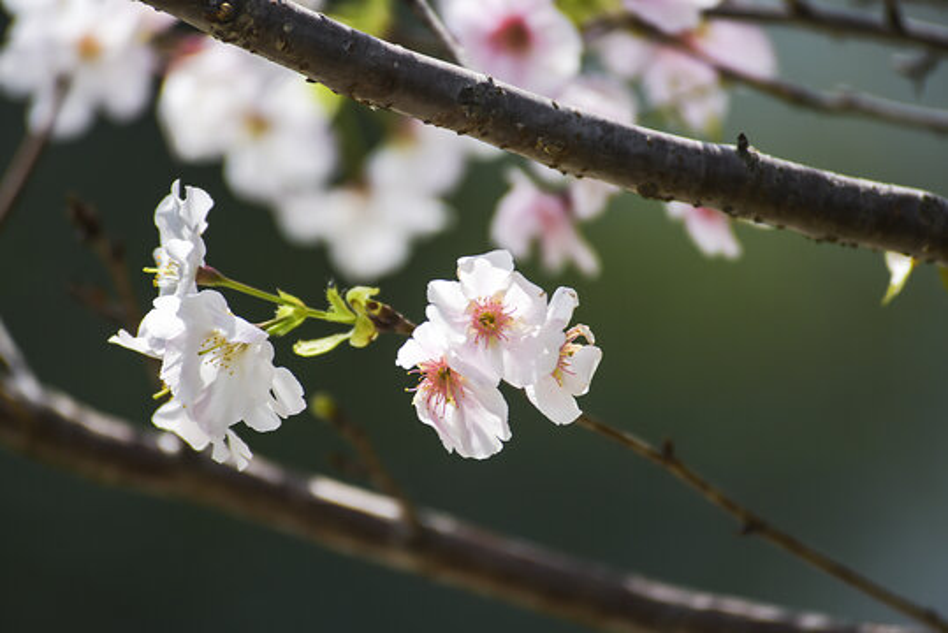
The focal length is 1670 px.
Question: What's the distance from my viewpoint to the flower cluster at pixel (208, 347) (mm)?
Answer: 376 mm

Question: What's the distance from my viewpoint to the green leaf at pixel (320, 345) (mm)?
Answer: 380 mm

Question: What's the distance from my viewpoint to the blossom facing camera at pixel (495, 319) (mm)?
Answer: 380 mm

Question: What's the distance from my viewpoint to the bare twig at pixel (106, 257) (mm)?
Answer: 502 mm

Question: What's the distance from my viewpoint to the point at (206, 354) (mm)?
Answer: 378 mm

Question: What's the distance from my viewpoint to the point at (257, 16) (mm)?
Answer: 351 mm

